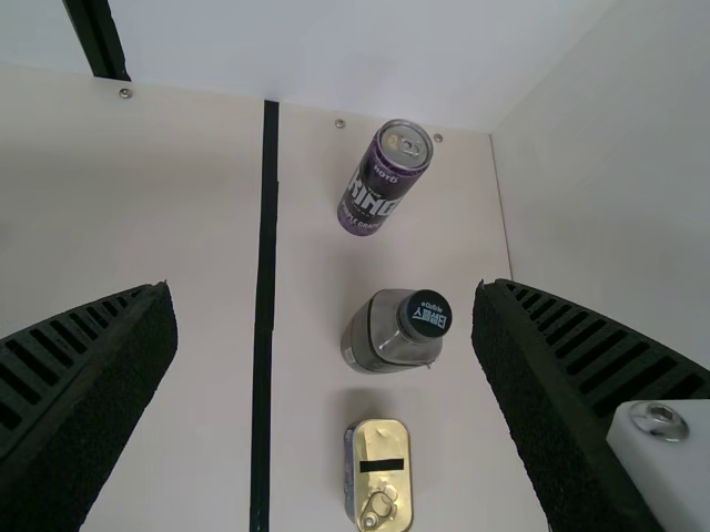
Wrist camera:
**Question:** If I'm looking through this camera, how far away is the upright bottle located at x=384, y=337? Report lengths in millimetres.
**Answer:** 354 millimetres.

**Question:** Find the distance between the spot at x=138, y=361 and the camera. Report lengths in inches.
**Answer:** 3.5 inches.

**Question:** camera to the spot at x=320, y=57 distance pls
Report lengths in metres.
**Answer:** 0.490 metres.

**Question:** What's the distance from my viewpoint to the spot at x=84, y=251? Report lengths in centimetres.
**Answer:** 43.5 centimetres.

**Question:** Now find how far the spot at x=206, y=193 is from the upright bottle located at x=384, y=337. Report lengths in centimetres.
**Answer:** 27.2 centimetres.

